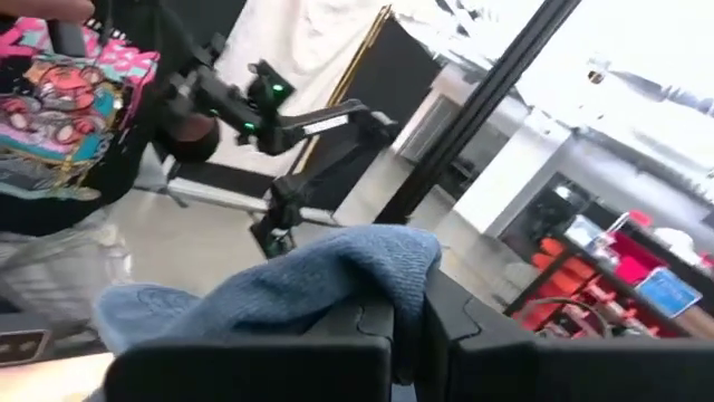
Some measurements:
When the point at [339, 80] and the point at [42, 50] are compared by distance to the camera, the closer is the point at [42, 50].
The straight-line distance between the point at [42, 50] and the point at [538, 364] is 29 inches.
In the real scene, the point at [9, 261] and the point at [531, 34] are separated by 37 inches, point to point.
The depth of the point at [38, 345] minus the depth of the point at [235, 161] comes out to -82 inches.
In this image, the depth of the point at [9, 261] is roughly 25 inches.
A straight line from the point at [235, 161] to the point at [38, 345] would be 86 inches long.
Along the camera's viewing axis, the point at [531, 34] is 20 inches out.
